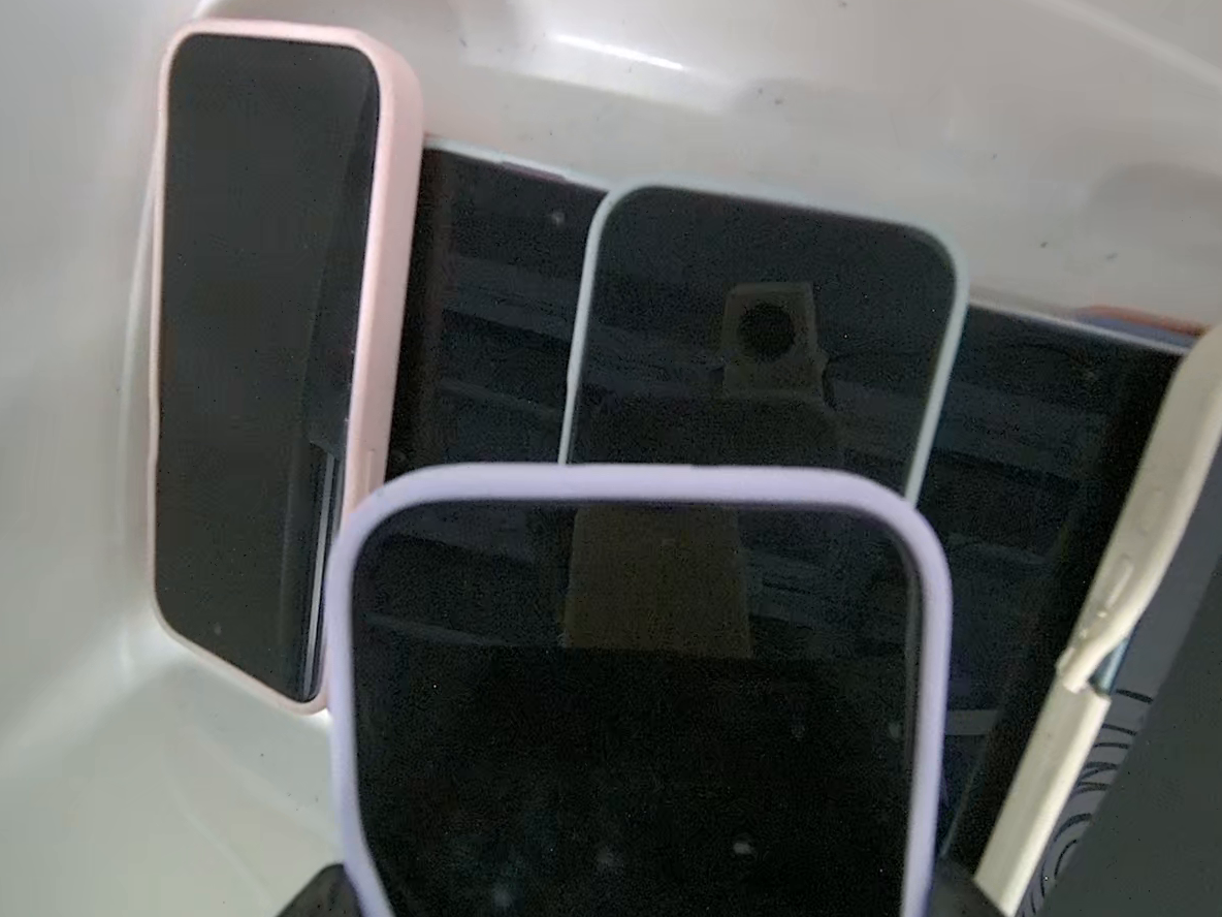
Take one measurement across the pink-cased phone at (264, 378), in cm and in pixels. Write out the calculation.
True size ≈ 15.0 cm
Edges: (235, 673), (300, 24)
Size in pixels = √((300 − 235)² + (673 − 24)²) = 652 px
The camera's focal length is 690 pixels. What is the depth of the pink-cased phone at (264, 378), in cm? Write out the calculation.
Depth = focal length × true size ÷ size in pixels = 690 × 15.0 ÷ 652 = 15.9 cm
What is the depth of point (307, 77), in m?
0.150
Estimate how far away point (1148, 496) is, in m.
0.125
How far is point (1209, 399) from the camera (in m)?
0.118
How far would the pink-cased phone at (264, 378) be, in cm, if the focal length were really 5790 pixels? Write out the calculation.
Depth = focal length × true size ÷ size in pixels = 5790 × 15.0 ÷ 652 = 133.2 cm
